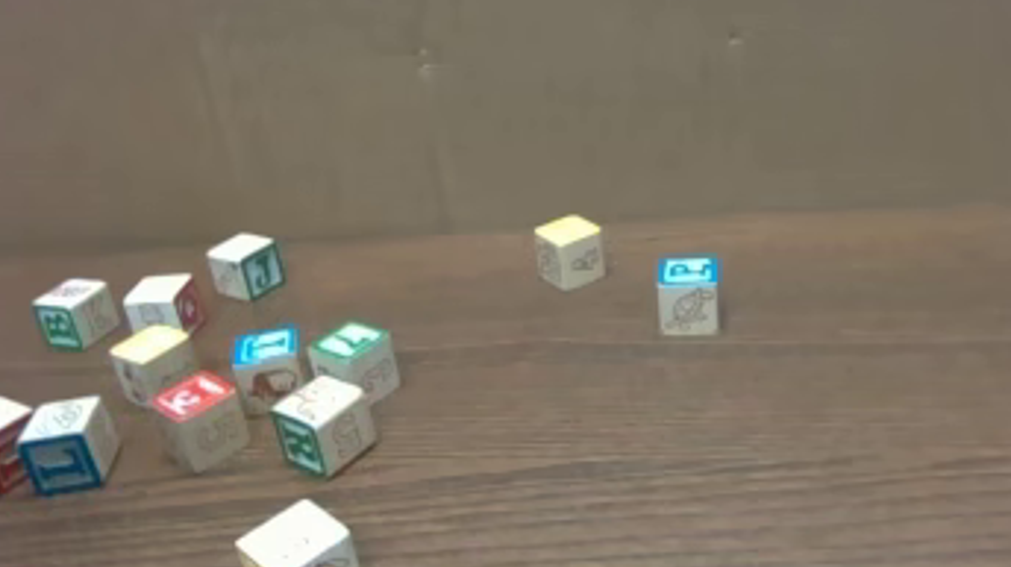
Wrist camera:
Which way, left or right in the camera's view, would the wooden cube located at x=324, y=424 move if kicked on the side turned toward the cream cube located at x=77, y=312? Answer: Right
If you sort the cream cube located at x=77, y=312 and the wooden cube located at x=324, y=424 by x ascending, which is at index 0, the wooden cube located at x=324, y=424 or the cream cube located at x=77, y=312? Answer: The cream cube
A graduated filter darkens the photo progressively toward its bottom edge. Which of the cream cube located at x=77, y=312 or the wooden cube located at x=324, y=424 gets darkened more? Answer: The wooden cube
